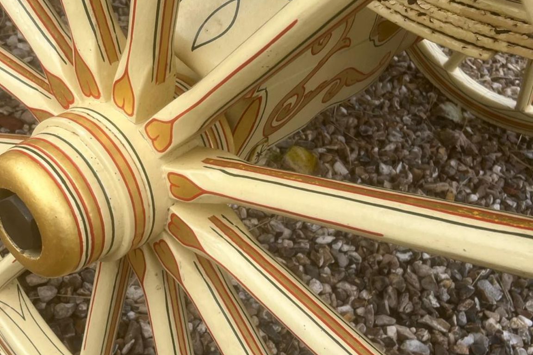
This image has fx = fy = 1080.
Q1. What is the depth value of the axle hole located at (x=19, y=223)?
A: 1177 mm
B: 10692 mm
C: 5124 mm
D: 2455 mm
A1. A

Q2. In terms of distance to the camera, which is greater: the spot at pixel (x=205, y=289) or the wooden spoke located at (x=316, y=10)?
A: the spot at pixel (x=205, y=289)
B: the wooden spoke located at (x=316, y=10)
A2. A

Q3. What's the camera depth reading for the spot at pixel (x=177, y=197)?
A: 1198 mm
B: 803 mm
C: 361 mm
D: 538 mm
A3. A

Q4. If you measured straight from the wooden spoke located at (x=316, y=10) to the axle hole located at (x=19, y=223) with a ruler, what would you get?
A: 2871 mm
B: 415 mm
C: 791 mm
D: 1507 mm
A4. B

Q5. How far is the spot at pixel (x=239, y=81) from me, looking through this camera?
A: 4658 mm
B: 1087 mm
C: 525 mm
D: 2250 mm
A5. B

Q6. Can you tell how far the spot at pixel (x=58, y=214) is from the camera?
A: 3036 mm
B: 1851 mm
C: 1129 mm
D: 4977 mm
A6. C

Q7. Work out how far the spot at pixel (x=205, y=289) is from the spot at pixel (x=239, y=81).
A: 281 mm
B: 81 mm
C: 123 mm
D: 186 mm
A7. A

